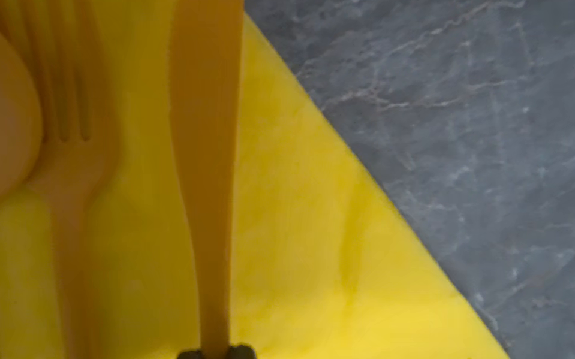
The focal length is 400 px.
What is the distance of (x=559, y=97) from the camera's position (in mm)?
134

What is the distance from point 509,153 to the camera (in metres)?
0.133

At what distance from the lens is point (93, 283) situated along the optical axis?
0.095 metres

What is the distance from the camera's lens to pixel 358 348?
12.9cm

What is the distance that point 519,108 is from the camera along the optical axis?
13.0 cm

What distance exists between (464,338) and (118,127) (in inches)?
4.71

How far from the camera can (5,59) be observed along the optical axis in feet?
0.217

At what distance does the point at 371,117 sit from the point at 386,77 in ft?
0.033

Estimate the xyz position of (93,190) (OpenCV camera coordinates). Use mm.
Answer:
(-45, 2, 87)

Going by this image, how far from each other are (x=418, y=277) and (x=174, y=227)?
0.072 meters

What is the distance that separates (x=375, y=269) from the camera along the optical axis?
0.123 metres

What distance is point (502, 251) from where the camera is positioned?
5.63 inches

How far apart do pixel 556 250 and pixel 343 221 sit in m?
0.078

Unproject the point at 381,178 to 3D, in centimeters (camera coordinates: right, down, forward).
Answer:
(2.4, -0.1, 12.0)

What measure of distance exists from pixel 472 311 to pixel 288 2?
0.103 m

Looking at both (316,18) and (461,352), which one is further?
(461,352)

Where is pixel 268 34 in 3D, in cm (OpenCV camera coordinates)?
(-0.5, -3.3, 9.7)

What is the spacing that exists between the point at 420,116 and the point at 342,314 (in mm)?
56

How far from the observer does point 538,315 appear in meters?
0.157

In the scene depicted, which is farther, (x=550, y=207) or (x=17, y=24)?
(x=550, y=207)

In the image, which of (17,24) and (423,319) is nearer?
(17,24)

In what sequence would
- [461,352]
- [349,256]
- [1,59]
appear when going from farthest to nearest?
[461,352]
[349,256]
[1,59]

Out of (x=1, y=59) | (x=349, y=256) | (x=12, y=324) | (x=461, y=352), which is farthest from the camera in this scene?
(x=461, y=352)
